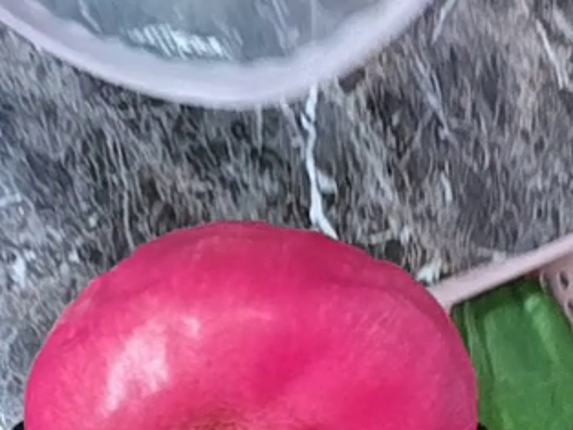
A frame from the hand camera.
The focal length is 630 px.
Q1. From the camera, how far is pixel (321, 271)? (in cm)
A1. about 8.4 centimeters

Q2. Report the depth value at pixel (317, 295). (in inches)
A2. about 3.2 inches

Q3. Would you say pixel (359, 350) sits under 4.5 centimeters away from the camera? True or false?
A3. false

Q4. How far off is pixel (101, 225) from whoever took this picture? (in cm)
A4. about 31.5 centimeters

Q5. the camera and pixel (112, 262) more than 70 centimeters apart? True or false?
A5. false

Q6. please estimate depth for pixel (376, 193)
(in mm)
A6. about 334 millimeters

